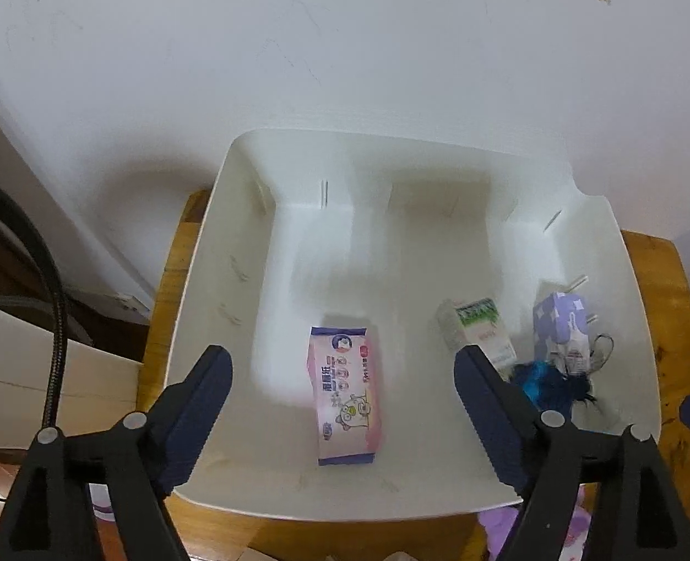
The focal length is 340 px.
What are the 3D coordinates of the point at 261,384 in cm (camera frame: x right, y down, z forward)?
(-6.4, 8.2, 25.0)

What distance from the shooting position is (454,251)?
31.2 centimetres

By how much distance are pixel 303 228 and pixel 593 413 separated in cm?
32.2

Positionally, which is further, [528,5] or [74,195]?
[74,195]

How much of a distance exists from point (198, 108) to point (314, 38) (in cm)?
12.0

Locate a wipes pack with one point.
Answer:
[346, 397]

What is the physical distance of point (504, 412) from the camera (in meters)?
0.078

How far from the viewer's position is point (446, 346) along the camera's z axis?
10.63 inches

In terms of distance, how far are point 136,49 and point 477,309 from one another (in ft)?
1.141

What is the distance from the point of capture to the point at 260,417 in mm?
238

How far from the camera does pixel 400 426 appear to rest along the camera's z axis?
238 mm

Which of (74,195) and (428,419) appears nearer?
(428,419)

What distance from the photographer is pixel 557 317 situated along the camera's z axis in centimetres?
25.3

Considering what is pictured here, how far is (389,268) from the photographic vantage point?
29.9 cm

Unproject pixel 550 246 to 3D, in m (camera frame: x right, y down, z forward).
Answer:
(0.230, -0.034, 0.326)

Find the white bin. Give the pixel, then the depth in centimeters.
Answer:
[250, 279], 27.3 centimeters

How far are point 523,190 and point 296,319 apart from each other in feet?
0.808

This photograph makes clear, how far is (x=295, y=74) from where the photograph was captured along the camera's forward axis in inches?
8.68

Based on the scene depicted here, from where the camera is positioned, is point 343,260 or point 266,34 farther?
point 343,260
